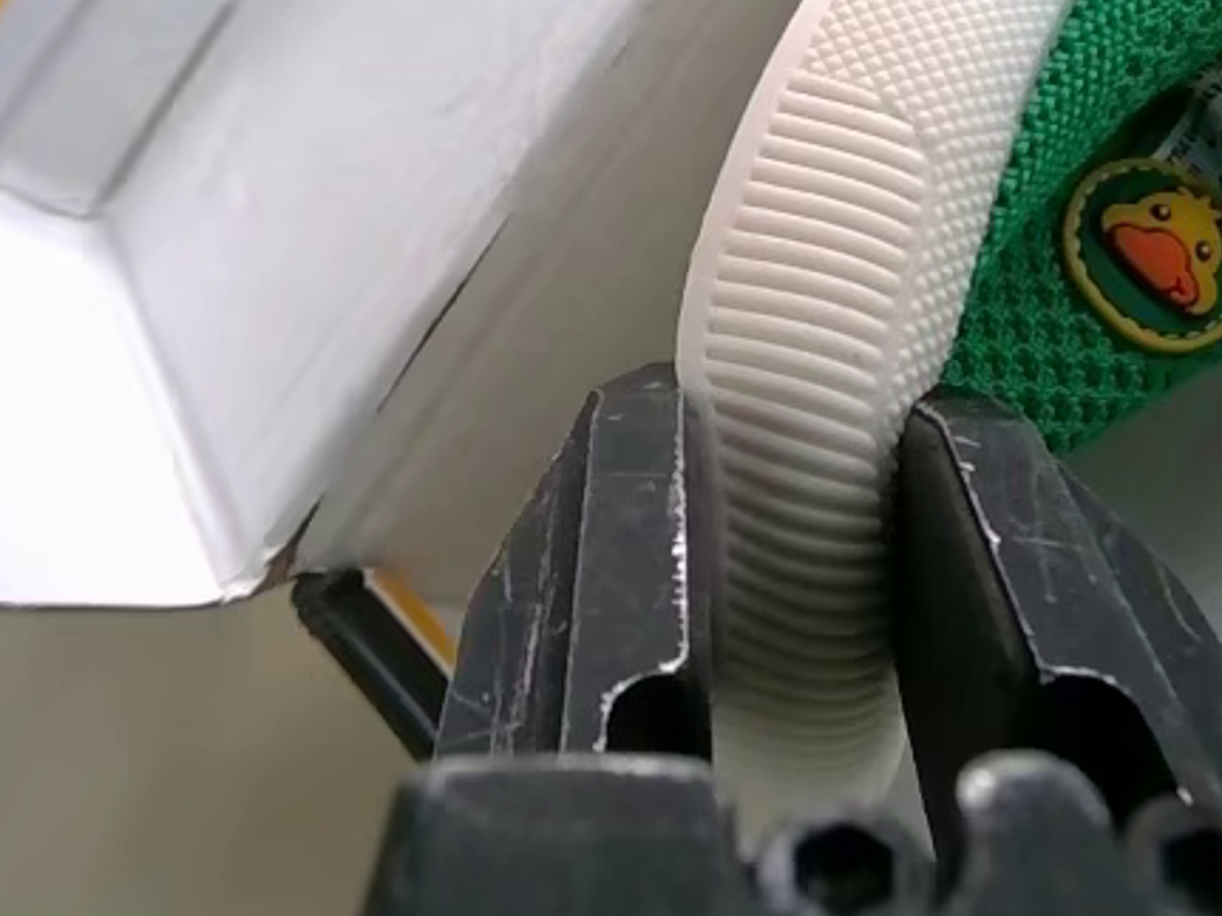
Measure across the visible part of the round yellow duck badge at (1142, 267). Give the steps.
Real size ≈ 2.0 cm
Opposite edges: (1094, 309), (1214, 205)
Size in the image = √((1214 − 1094)² + (309 − 205)²) = 159 px
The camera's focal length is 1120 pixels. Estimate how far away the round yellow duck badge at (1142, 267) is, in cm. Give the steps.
Depth = focal length × real size / size in the image = 1120 × 2.0 / 159 = 14.1 cm
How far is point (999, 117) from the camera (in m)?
0.093
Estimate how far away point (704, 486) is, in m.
0.084
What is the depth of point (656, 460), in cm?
7.8
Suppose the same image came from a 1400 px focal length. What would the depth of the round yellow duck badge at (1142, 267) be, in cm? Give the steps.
Depth = focal length × real size / size in the image = 1400 × 2.0 / 159 = 17.6 cm
